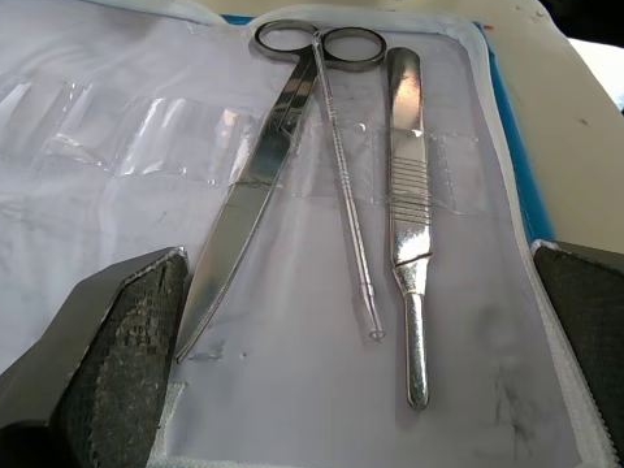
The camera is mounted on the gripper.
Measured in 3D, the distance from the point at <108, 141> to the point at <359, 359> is 87 mm.
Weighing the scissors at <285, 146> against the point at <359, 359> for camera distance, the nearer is the point at <359, 359>.
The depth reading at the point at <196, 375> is 92 mm.
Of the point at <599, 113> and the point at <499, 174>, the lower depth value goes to the point at <499, 174>.
